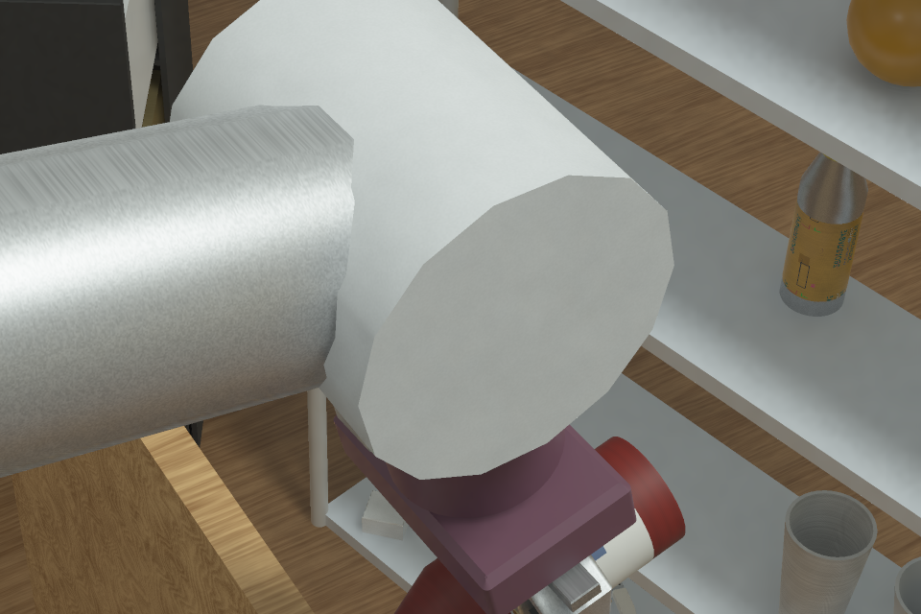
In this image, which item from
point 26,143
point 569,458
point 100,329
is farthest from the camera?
point 26,143

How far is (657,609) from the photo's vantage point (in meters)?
1.937

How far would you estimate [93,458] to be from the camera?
0.987 metres

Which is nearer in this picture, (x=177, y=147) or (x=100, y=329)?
(x=100, y=329)

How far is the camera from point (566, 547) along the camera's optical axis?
65.3 centimetres

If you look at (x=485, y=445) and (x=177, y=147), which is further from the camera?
(x=485, y=445)

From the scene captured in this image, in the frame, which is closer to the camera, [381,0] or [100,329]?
[100,329]

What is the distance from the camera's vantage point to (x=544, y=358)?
0.567 metres

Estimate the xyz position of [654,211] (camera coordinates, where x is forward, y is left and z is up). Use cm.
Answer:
(55.4, -5.3, 2.6)

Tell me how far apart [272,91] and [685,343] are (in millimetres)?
943

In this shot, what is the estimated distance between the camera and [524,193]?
1.697 ft

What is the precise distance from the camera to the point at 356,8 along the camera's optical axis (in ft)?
1.885

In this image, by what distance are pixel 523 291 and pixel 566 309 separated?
21 mm

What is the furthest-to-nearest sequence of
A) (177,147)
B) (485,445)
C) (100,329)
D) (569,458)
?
(569,458), (485,445), (177,147), (100,329)

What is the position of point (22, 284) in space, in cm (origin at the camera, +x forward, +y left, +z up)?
(48.0, 10.4, 0.5)

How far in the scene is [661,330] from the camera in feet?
4.868

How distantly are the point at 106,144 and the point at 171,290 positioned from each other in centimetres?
4.7

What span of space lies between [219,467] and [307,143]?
156.6cm

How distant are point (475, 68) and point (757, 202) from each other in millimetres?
1882

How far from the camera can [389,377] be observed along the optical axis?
20.95 inches

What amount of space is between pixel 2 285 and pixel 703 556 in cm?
123.7

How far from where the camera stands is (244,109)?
55.6 cm

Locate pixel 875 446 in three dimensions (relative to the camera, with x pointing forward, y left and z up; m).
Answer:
(1.405, -0.289, -0.097)
